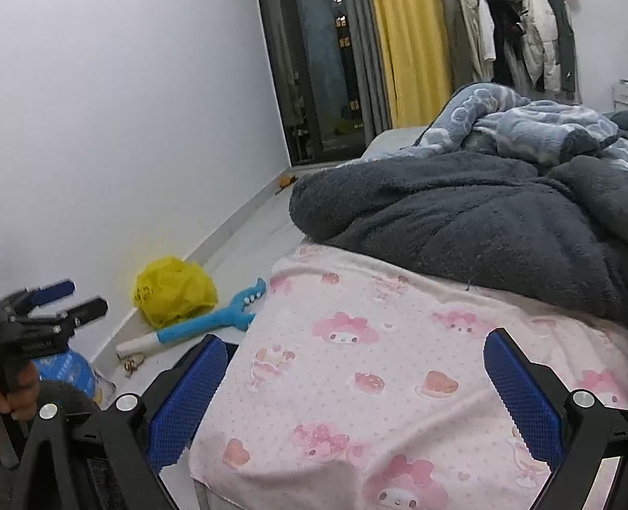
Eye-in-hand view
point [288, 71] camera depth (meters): 2.288
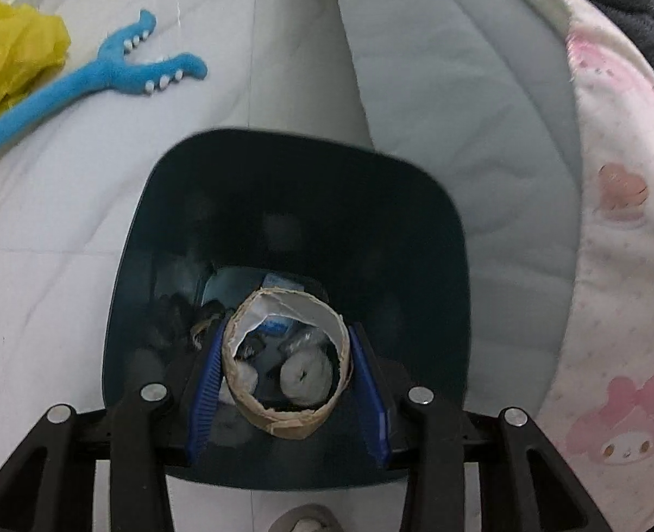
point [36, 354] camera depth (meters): 0.338
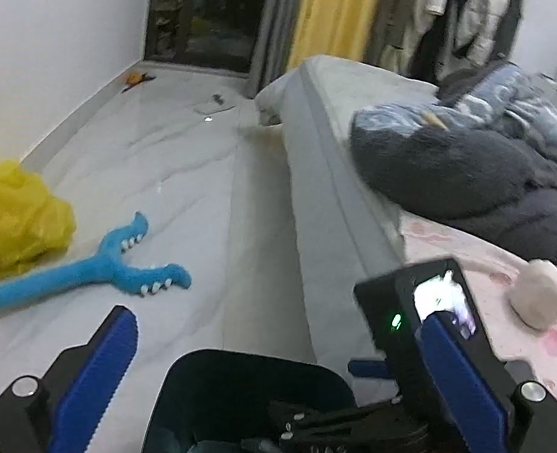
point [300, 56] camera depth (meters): 1.883
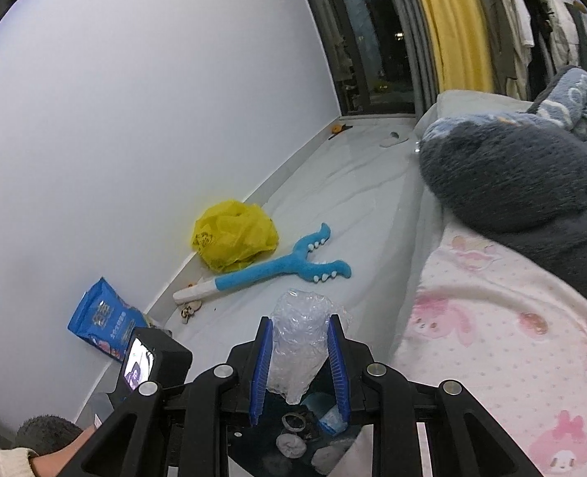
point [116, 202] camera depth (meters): 0.703
